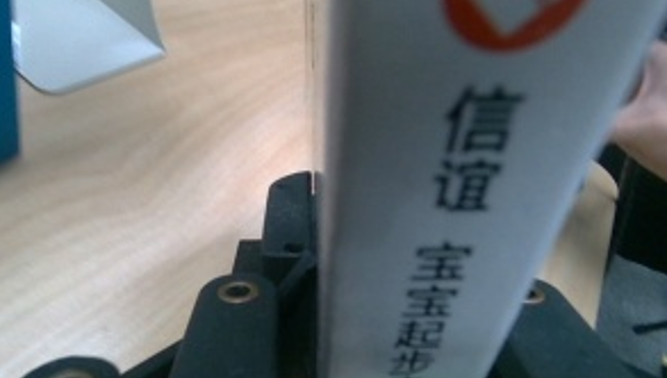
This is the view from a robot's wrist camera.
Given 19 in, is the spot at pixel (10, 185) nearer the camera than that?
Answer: Yes.
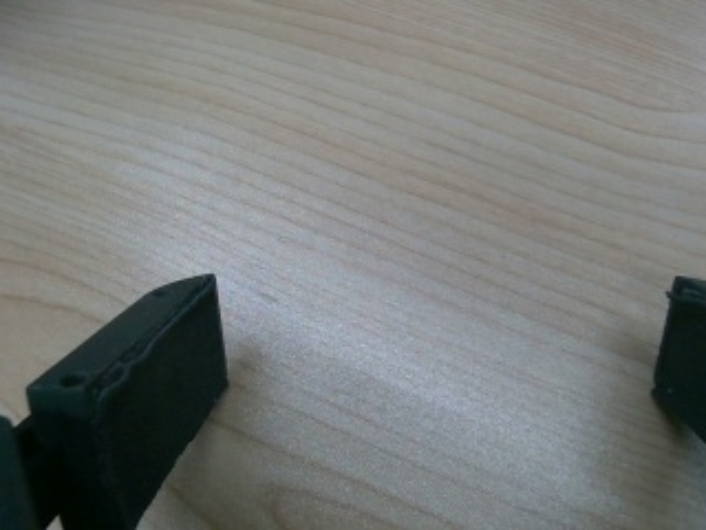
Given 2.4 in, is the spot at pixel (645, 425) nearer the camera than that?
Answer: No.
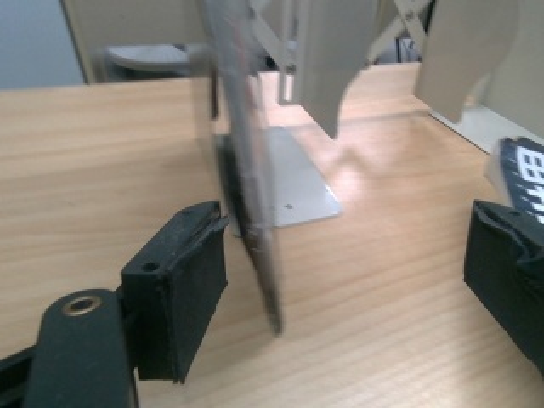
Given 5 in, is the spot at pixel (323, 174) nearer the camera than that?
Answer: No.
